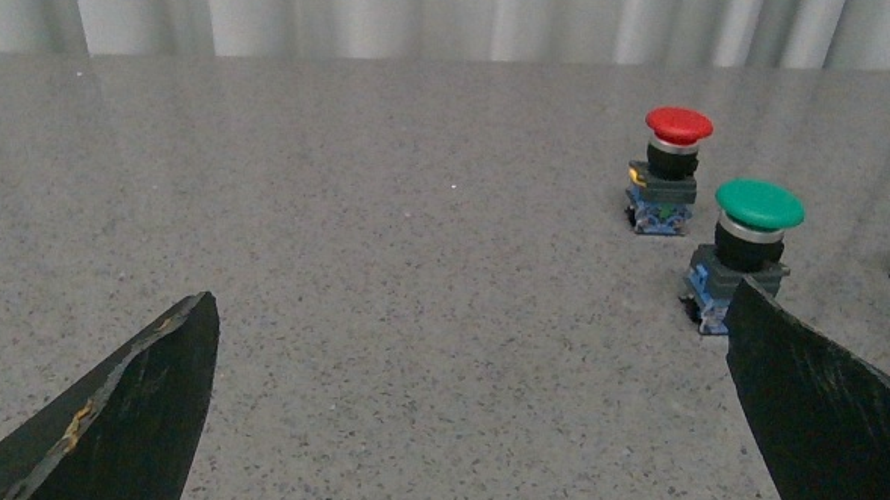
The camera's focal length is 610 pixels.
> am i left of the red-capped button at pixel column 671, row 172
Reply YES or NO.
YES
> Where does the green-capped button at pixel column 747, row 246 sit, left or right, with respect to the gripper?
right
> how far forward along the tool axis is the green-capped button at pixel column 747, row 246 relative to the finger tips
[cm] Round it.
15 cm
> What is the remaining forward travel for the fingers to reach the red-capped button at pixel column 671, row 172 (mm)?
242 mm
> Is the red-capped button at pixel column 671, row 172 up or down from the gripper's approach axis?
down
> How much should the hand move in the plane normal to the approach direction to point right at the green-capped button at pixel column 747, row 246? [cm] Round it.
right: 15 cm, down: 10 cm
